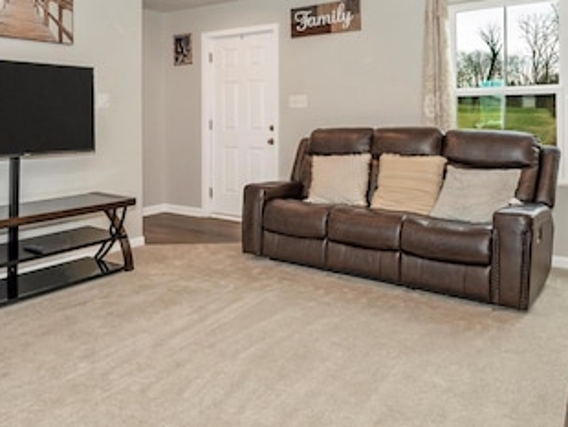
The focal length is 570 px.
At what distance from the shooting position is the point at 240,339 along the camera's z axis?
2.98m

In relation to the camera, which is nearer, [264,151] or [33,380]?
[33,380]

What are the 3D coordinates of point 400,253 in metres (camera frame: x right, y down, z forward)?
(0.75, 0.25, 3.88)

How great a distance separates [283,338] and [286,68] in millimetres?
3397

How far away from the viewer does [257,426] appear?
86.4 inches

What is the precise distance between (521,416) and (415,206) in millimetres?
2029

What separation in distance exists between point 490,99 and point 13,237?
12.6 feet

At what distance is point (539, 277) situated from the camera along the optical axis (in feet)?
12.3

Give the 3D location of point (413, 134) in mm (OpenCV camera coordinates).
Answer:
(993, -632, 4499)

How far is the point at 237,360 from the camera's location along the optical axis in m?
2.74

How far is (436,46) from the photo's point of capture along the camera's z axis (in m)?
4.71

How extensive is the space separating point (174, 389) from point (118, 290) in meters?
1.47

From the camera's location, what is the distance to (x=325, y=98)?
5482 mm

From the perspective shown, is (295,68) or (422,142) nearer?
(422,142)

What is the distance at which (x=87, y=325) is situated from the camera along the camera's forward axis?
3119mm

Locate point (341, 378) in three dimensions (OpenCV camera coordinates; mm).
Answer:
(241, 708, 2601)

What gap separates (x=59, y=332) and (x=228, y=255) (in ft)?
6.12

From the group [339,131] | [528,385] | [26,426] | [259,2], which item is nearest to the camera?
[26,426]

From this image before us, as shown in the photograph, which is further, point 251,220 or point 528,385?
point 251,220

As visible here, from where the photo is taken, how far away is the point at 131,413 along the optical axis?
2.24 meters

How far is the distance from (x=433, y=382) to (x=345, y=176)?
2.18m

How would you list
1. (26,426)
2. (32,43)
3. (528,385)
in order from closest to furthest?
(26,426)
(528,385)
(32,43)

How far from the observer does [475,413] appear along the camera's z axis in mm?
2351
